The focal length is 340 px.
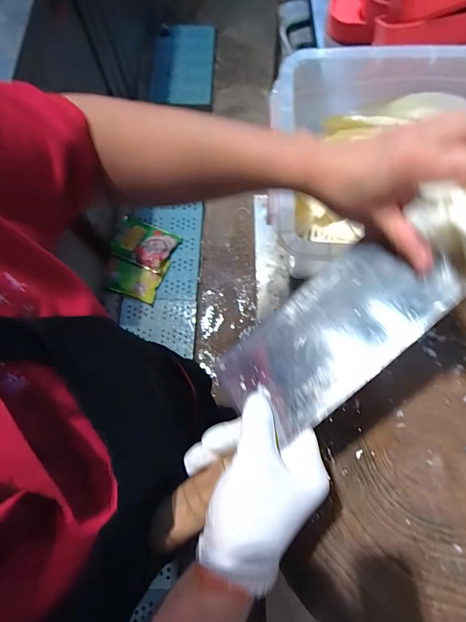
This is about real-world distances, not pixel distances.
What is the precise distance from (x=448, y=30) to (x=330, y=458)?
0.602 m

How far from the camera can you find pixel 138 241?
4.453 feet

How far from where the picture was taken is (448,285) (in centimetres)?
24.1

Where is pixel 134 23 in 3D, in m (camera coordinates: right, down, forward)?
(-0.400, -1.188, 1.485)

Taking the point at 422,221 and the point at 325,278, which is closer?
the point at 422,221

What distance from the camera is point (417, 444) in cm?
34.5

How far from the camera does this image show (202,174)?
0.980ft

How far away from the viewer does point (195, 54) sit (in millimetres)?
1752

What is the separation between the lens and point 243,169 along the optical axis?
28.2cm

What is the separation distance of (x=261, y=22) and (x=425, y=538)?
2.044 m

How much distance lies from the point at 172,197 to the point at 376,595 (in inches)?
16.57

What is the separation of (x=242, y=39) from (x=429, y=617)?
2126mm

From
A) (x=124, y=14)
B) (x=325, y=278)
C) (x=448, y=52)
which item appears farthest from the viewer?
(x=124, y=14)

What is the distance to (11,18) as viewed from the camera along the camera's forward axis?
2.393 ft

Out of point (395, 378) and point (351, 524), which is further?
point (395, 378)

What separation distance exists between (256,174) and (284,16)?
1.153m

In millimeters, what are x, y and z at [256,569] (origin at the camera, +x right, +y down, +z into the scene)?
(16, 161, 204)

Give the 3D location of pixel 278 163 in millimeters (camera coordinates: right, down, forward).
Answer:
(37, -114, 270)

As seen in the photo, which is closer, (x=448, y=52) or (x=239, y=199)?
(x=448, y=52)

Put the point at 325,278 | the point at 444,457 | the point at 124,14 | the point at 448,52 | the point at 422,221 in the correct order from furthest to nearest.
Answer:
1. the point at 124,14
2. the point at 448,52
3. the point at 444,457
4. the point at 325,278
5. the point at 422,221

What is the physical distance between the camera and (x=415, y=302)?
0.249 meters

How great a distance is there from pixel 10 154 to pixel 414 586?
489 millimetres

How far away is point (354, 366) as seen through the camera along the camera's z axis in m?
0.248
